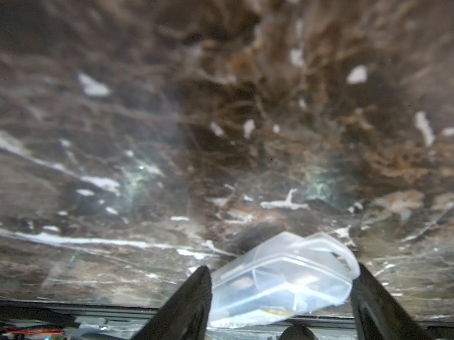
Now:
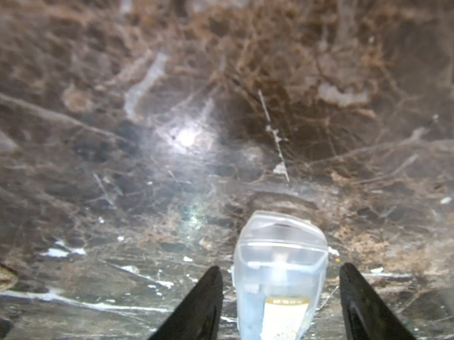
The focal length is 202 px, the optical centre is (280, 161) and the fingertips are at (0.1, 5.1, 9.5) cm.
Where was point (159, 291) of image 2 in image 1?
[107, 204]
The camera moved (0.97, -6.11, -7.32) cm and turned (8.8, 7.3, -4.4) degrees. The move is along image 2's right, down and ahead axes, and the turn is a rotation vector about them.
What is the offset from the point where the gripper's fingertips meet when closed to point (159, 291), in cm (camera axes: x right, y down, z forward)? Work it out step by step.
Same point in image 1: (107, 204)
Lens distortion: small
Corrected for the turn = (107, 204) rotated by (-8.8, -7.3, 4.4) degrees = (42, 229)
Shift in x = 42 - 159 = -117 px
Pixels from centre = 42 - 280 = -238 px
Depth = (focal length × move right - pixels from centre × move ahead) / shift = (202 × 0.97 - (-238) × (-7.32)) / (-117) = (195.94 - 1742.16) / (-117) = -1546.22 / (-117) = 13.2 cm
Right of the camera ≈ -8.0 cm
Down from the camera ≈ 8.0 cm
Offset = (right, down, depth) - fingertips = (-8.0, 8.0, 13.2) - (0.1, 5.1, 9.5) = (-8.1, 2.9, 3.7) cm
Between the fingers? no
